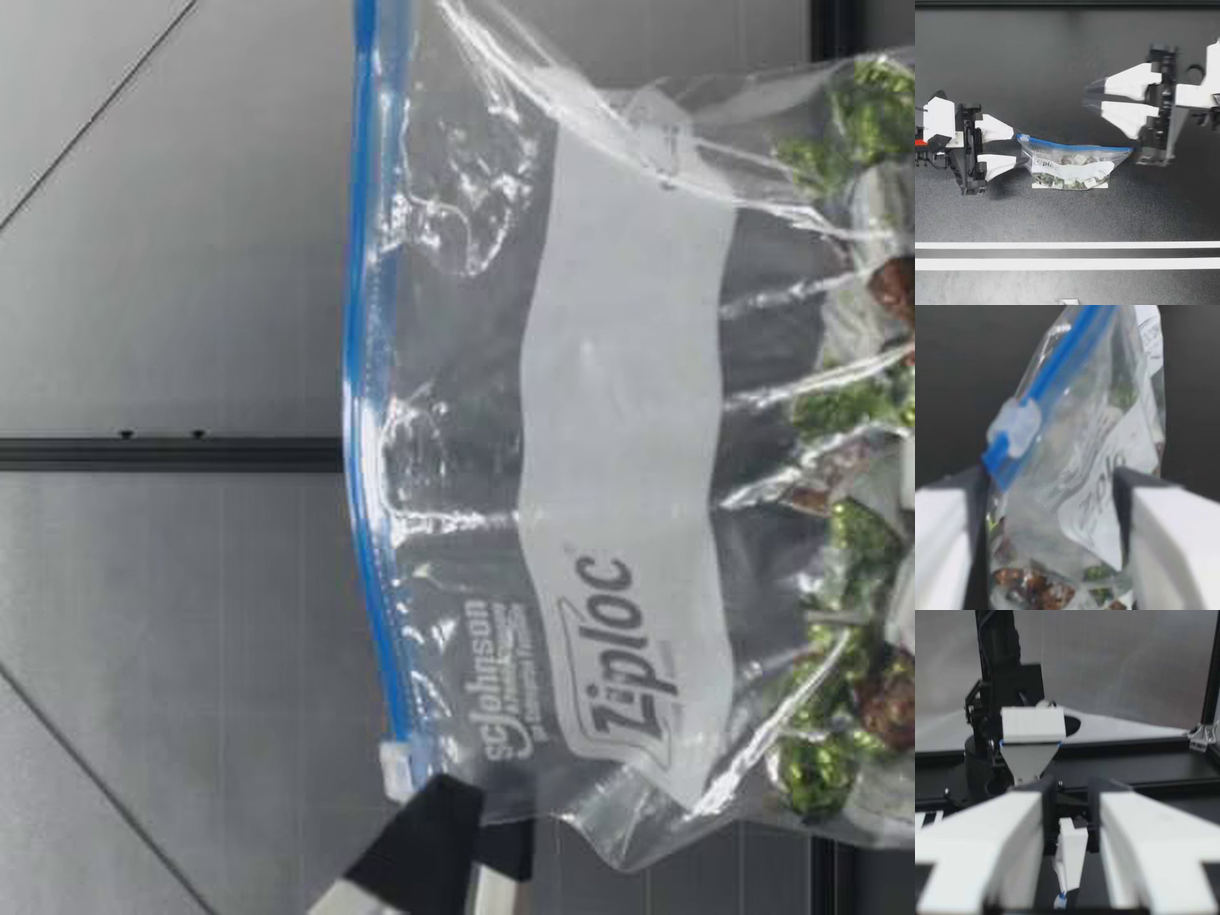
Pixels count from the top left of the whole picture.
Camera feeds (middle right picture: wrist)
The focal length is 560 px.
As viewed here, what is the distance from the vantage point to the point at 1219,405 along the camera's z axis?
1.226 ft

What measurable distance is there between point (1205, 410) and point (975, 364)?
0.155 m

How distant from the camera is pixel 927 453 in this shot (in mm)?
324

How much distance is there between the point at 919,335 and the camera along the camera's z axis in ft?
1.252

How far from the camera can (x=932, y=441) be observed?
32.9 centimetres

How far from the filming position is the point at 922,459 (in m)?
0.321

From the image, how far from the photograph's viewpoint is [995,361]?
374 millimetres

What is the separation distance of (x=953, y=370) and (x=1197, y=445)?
16.4 cm

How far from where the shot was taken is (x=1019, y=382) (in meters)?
0.363

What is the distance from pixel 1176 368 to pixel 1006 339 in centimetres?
12.0

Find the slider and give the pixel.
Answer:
(1012, 428)

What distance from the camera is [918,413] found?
0.341 meters

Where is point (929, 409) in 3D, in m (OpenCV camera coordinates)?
(-0.085, -0.030, 0.343)

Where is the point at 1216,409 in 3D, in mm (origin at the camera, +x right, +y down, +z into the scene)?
(98, -32, 372)
